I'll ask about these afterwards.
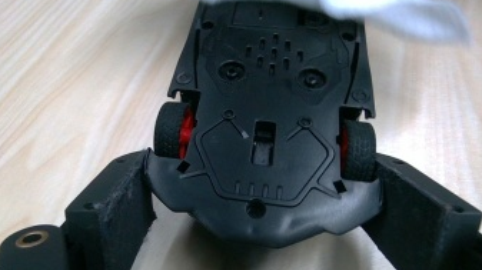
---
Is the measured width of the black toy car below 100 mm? Yes
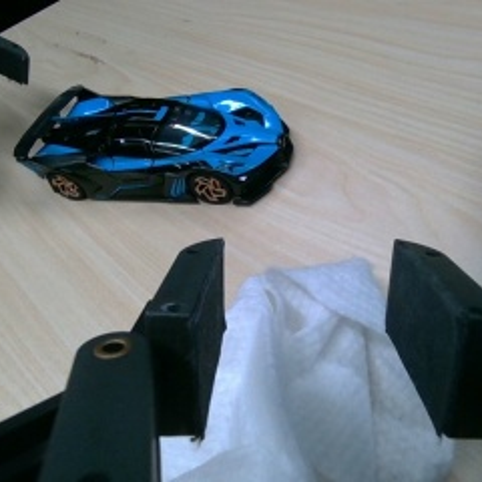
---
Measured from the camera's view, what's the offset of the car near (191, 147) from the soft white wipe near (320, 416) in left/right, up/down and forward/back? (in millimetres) Left by 54 mm, up by 103 mm, forward by 81 mm
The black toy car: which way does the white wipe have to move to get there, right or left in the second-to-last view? Left
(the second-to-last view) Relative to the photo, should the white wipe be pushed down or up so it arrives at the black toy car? Down
